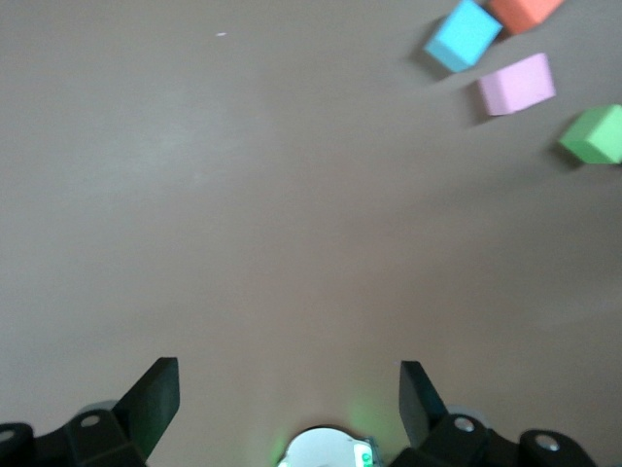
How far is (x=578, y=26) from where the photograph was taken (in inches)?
21.53

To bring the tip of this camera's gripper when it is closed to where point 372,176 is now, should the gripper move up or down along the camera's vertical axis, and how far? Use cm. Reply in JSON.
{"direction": "up", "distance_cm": 15.9}

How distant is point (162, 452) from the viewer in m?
0.737

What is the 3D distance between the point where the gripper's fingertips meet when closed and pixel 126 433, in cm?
6.9

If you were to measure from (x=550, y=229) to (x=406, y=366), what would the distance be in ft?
1.964

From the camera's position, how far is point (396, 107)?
0.573 m

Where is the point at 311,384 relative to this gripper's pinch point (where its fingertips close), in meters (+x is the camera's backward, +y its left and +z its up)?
(-0.534, -0.006, -0.210)

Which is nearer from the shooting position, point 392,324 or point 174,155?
point 174,155

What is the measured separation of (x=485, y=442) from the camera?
0.099 metres

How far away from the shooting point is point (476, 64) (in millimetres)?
559

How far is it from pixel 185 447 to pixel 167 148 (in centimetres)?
57.0

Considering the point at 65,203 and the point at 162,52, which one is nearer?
the point at 162,52

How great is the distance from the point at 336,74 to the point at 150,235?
0.394 m

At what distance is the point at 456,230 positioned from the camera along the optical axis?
24.50 inches

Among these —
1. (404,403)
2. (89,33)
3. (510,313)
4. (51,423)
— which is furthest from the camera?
(51,423)

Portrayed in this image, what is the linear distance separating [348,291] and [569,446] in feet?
1.827

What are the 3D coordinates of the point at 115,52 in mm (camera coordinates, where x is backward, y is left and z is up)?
(-550, 293, 274)

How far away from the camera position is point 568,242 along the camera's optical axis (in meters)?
0.627

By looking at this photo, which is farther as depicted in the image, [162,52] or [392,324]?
[392,324]

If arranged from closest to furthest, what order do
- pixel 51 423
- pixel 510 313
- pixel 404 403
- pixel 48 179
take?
pixel 404 403 → pixel 48 179 → pixel 510 313 → pixel 51 423

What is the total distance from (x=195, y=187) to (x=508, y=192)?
19.85 inches

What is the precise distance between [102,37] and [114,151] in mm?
162

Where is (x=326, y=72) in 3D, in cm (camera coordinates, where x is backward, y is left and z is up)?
(-55.9, -1.8, 24.6)

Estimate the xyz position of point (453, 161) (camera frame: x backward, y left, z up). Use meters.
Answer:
(-0.594, -0.220, 0.121)

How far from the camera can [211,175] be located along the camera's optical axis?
0.598m

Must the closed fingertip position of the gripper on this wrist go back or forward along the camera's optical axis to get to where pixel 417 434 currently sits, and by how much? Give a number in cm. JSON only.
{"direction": "back", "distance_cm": 4.1}

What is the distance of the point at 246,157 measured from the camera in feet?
1.938
